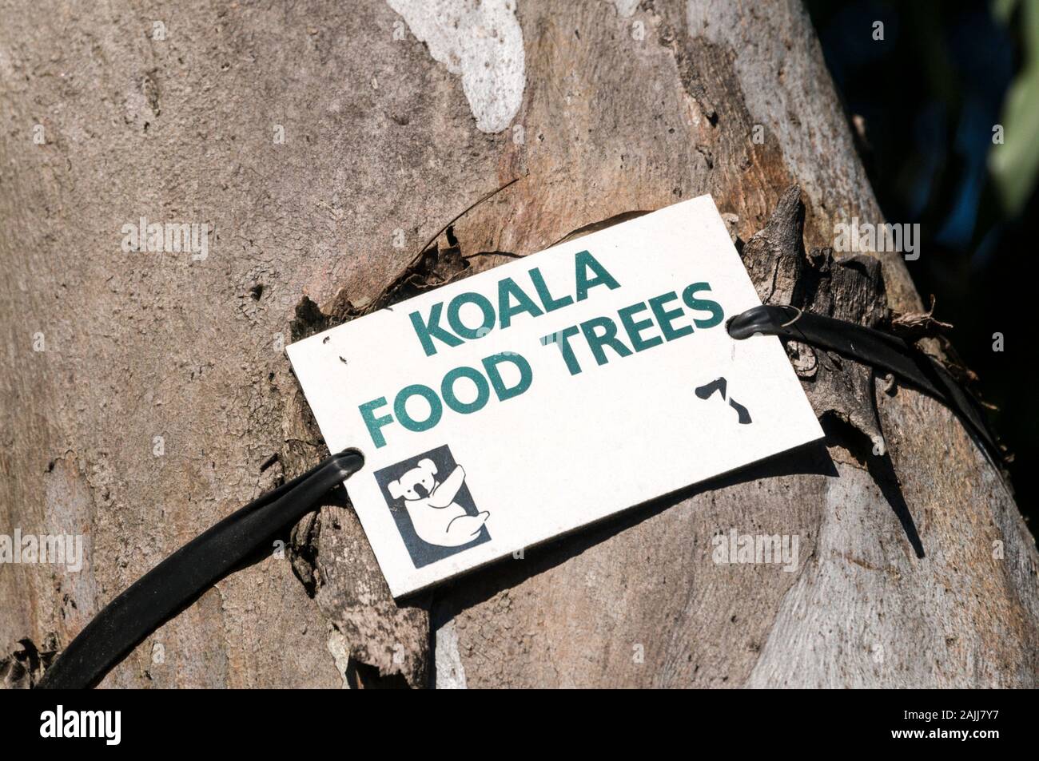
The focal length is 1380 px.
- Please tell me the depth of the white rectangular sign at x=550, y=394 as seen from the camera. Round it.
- 40 cm
